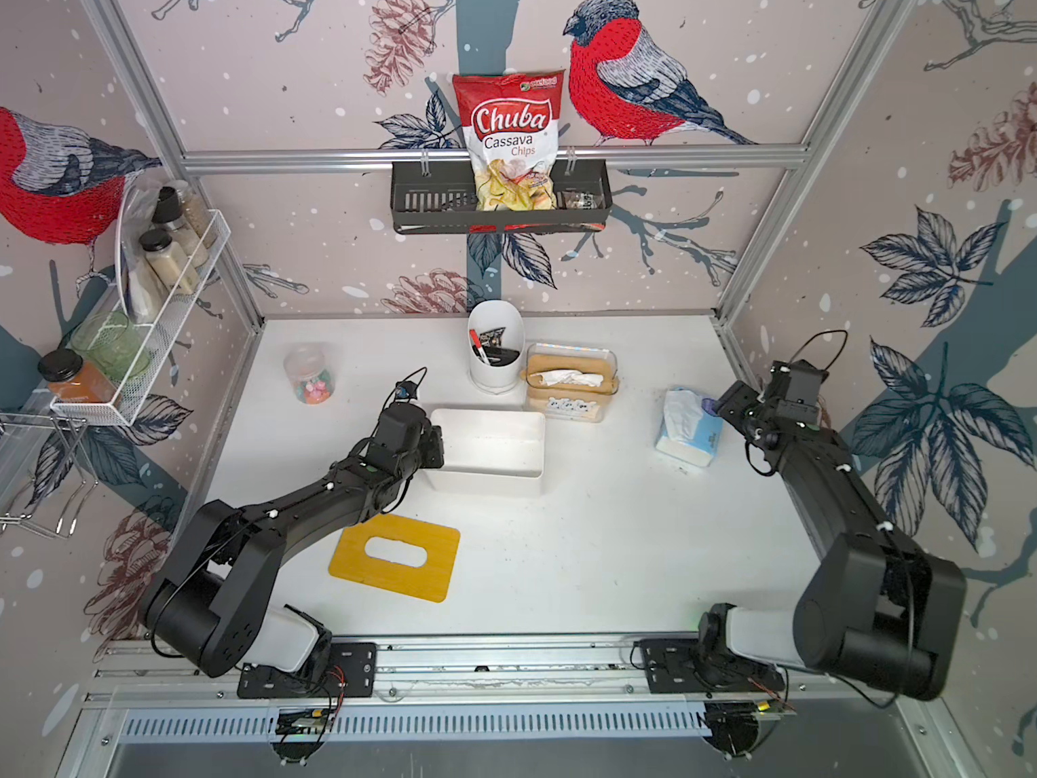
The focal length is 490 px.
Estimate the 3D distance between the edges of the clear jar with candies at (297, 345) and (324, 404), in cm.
14.0
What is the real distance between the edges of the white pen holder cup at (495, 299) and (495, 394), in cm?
20.4
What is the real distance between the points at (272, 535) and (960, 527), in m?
0.907
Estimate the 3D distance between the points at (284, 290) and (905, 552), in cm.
119.6
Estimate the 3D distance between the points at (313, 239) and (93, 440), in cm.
57.3
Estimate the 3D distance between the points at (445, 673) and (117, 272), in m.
0.744
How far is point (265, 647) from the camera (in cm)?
54.3
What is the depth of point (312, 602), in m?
0.818
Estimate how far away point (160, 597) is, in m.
0.443
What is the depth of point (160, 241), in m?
0.763
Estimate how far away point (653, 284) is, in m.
1.243
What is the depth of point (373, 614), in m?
0.825
